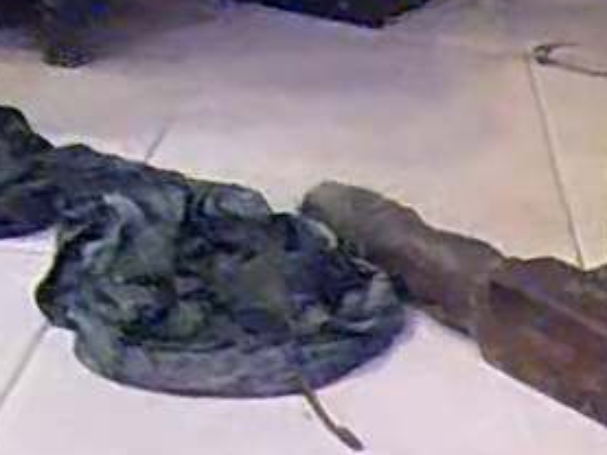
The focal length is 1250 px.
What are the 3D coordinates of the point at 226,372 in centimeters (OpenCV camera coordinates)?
(-5.2, 9.9, 85.2)

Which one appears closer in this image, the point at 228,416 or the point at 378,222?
the point at 228,416

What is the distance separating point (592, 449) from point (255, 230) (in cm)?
30.0

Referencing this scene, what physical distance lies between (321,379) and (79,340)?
0.17 meters

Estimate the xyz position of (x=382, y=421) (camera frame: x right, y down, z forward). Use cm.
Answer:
(5.3, 13.1, 84.1)

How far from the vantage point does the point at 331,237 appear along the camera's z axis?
94.8cm

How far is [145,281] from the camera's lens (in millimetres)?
937

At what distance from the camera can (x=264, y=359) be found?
877 mm

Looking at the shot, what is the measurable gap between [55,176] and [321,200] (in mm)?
258

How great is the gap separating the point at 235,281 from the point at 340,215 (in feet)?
0.31

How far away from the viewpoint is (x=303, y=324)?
91.2 cm

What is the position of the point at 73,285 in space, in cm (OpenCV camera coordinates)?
(-16.7, 4.3, 93.5)

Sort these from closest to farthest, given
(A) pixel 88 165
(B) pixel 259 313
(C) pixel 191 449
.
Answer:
(C) pixel 191 449 → (B) pixel 259 313 → (A) pixel 88 165

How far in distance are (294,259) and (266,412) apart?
0.487 feet

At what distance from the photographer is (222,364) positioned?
0.86 m

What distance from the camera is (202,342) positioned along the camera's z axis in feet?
2.86

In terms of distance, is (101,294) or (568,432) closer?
(568,432)

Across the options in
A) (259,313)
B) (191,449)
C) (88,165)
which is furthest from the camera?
(88,165)

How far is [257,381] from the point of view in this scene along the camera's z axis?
2.811ft

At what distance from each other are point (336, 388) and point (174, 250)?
0.572 feet

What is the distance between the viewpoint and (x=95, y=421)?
31.82 inches

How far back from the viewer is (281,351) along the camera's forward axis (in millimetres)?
872

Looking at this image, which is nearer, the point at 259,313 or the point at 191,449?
the point at 191,449
